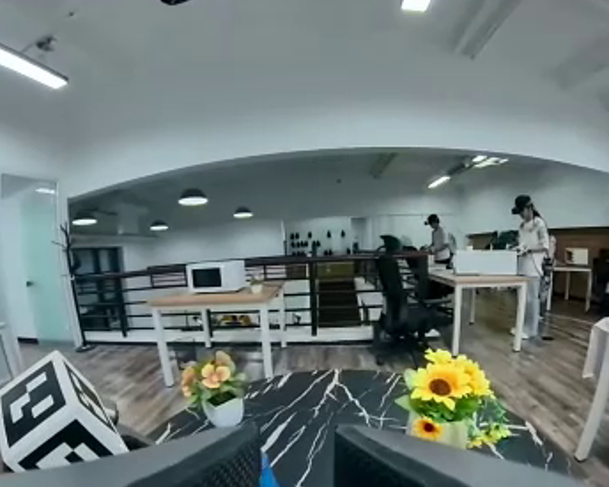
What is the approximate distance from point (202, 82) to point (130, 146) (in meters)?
1.218

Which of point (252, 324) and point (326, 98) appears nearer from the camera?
point (326, 98)

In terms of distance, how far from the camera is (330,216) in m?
5.076

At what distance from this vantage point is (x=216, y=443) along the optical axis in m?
0.074

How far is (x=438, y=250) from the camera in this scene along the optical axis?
4393 mm

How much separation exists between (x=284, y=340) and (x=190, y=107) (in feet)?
9.942

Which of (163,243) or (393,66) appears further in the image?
(163,243)

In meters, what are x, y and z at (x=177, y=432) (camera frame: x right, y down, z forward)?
(-0.265, 0.382, 0.429)

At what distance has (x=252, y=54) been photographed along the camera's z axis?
2969mm

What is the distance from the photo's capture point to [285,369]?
7.509ft

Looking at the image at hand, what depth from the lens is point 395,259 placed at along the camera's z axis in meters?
2.194

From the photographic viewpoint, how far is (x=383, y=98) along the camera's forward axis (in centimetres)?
298.8

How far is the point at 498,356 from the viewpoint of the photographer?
2.158 meters

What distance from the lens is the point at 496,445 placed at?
0.330 m

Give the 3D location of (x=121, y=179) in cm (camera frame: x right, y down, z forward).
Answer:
(-236.5, -91.5, 310.8)

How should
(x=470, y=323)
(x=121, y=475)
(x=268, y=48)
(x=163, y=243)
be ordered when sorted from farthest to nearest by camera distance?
(x=163, y=243) > (x=470, y=323) > (x=268, y=48) > (x=121, y=475)

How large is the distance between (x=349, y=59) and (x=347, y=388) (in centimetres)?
352.6

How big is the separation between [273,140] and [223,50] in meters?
1.376

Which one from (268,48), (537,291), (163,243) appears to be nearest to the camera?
(537,291)

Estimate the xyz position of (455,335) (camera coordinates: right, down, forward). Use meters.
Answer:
(1.450, 0.826, 2.234)

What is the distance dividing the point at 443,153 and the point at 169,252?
16.158ft

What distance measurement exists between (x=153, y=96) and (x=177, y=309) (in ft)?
9.286

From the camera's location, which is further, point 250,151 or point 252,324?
point 252,324
